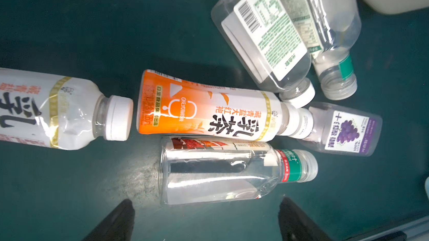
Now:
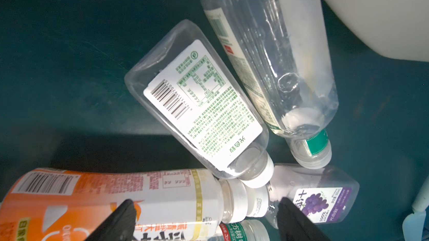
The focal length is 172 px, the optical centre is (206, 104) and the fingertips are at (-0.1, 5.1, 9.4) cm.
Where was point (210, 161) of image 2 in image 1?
[272, 70]
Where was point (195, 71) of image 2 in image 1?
out of view
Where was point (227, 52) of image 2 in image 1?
out of view
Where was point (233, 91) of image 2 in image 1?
[287, 17]
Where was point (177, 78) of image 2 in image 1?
[254, 1]
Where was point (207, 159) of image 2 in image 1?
[270, 69]
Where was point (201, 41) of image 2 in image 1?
out of view
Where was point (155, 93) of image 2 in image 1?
[240, 10]
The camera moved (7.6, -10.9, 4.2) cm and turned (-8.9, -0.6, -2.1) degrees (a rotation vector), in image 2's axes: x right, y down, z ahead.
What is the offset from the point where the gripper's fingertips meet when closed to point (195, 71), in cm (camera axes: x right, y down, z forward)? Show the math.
In image 1: out of view, so can't triangulate
Depth ≈ 12.3 cm
Right of the camera ≈ -0.8 cm
Down from the camera ≈ -2.2 cm
Offset = (right, down, depth) − fingertips = (-0.8, -2.2, 12.3) − (-0.1, 5.1, 9.4) = (-0.7, -7.3, 2.9) cm
Between the fingers? no
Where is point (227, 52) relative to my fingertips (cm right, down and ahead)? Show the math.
In image 1: out of view, so can't triangulate
Depth ≈ 12.9 cm
Right of the camera ≈ 1.6 cm
Down from the camera ≈ -3.6 cm
Offset = (right, down, depth) − fingertips = (1.6, -3.6, 12.9) − (-0.1, 5.1, 9.4) = (1.7, -8.7, 3.5) cm
Between the fingers? no
